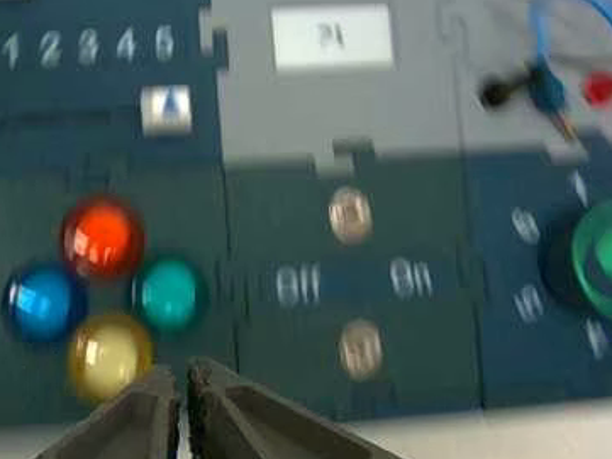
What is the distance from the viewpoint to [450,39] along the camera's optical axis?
1.057 ft

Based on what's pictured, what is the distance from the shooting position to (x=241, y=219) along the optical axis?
28.7 centimetres

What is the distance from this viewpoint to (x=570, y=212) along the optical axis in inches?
12.96

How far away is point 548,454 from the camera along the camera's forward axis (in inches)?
16.27

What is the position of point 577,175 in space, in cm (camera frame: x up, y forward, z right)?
(2.2, 33.2, 10.8)

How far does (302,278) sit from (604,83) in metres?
0.152

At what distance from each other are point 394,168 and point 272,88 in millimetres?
59

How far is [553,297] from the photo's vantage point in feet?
1.060

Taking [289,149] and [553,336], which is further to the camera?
[553,336]

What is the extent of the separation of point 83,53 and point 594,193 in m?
0.217

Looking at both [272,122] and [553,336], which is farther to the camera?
[553,336]

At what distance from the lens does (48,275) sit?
0.840ft

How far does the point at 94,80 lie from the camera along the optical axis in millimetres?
274

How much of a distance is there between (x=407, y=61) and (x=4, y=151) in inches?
6.59

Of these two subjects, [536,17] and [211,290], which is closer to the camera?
[211,290]

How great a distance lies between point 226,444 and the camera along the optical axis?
4.13 inches

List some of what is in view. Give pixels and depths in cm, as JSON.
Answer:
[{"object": "box", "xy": [343, 166], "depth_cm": 30.2}]

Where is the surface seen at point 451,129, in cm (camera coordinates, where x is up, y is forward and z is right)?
(4.0, 31.8, 5.6)
